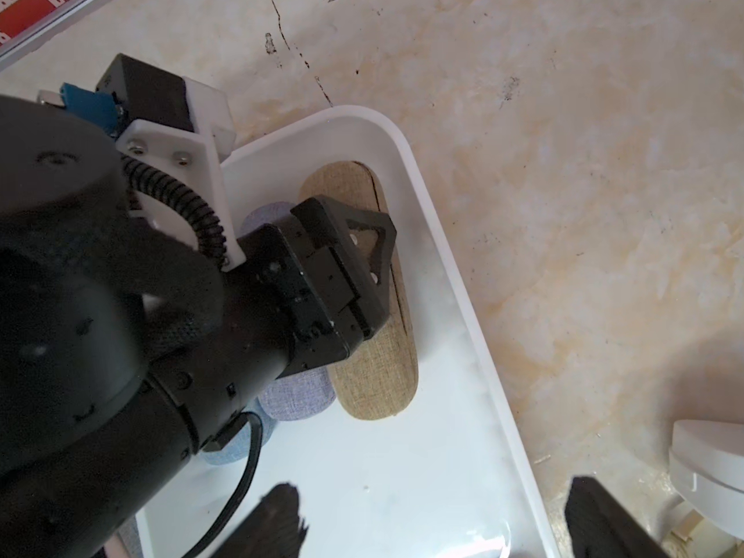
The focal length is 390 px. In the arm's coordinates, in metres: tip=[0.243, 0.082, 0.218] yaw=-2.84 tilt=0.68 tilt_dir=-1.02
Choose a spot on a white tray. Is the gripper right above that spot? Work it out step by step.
White tray: pixel (429, 555)
Going straight down, the gripper lands at: (483, 422)
Gap right in the picture ≈ -0.042 m
Gap up in the picture ≈ -0.090 m
Picture right, in the arm's axes = (cos(yaw), sin(yaw)) = (cos(-2.84), sin(-2.84)) = (-0.955, -0.297)
Picture up, in the arm's axes = (-sin(yaw), cos(yaw)) = (0.297, -0.955)
Move = gap right · picture right + gap up · picture up = -0.042 · (-0.955, -0.297) + (-0.090) · (0.297, -0.955) = (0.013, 0.098) m
New position = tip + move = (0.243, 0.082) + (0.013, 0.098) = (0.256, 0.180) m
Distance to move = √(0.013² + 0.098²) = 0.099 m
Lined up (within 0.02 m)? 0.099 ≥ 0.02, so no
